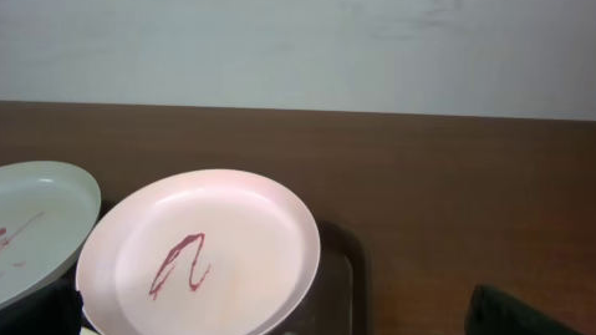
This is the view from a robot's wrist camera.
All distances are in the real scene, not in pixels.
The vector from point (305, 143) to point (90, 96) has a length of 38.2 cm.
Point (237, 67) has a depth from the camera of 60.8 cm.
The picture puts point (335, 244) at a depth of 36.1 cm.
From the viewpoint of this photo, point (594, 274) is 34.4 cm away.
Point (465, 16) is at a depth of 55.1 cm.
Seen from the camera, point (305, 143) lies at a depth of 53.9 cm.
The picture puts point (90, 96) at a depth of 64.7 cm.
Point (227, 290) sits 30.6 cm from the camera.
